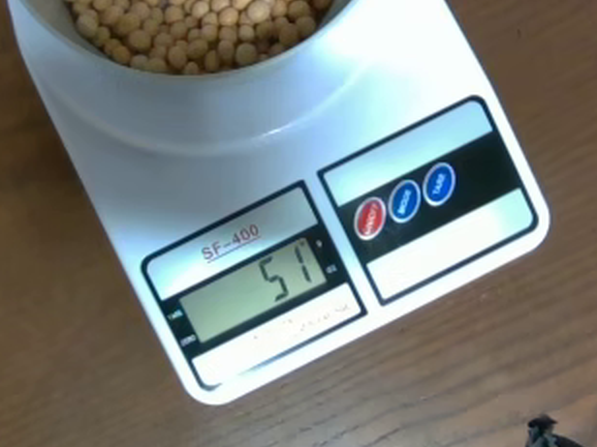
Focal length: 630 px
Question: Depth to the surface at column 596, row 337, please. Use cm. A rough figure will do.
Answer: Around 26 cm

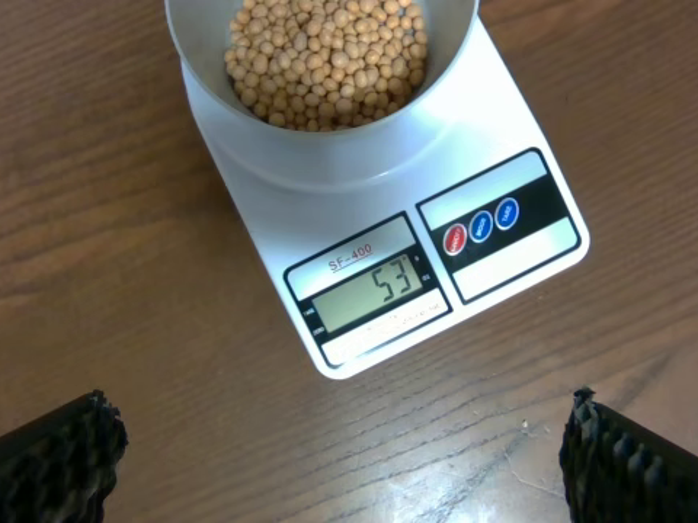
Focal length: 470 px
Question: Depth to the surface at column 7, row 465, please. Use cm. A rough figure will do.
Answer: Around 7 cm

